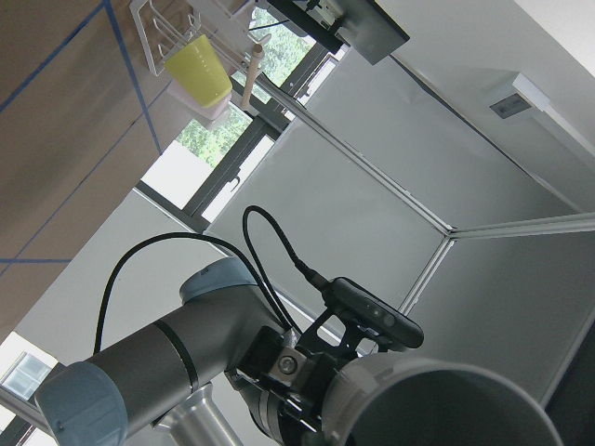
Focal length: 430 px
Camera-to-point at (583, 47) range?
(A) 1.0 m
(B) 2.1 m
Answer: (B)
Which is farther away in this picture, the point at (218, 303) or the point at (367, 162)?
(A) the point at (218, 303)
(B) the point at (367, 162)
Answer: (B)
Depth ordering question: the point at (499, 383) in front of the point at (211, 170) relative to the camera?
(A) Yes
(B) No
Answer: (A)
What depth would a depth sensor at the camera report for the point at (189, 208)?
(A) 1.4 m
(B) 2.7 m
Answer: (B)
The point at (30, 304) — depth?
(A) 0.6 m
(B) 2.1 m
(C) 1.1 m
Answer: (C)
